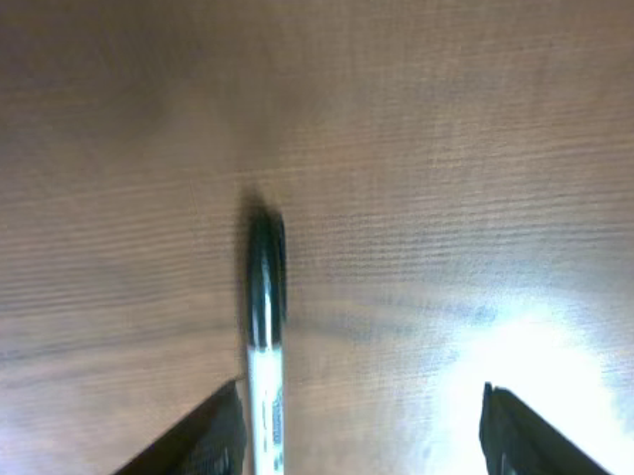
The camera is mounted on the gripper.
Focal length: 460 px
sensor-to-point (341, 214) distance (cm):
17.5
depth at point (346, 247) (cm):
17.8
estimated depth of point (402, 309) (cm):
18.2
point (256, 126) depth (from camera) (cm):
17.0
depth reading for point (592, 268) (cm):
17.7
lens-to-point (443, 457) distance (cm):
19.5
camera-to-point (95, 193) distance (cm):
17.6
